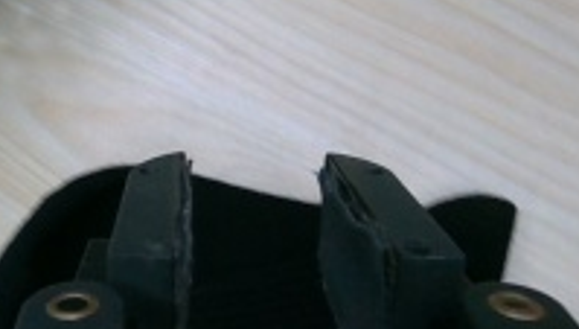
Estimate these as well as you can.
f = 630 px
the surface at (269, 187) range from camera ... 217mm
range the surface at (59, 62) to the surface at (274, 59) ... 80mm
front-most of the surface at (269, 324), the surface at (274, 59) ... the surface at (269, 324)
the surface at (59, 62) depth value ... 226mm
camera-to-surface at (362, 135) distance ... 227mm
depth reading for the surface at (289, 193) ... 217mm
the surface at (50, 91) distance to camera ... 221mm
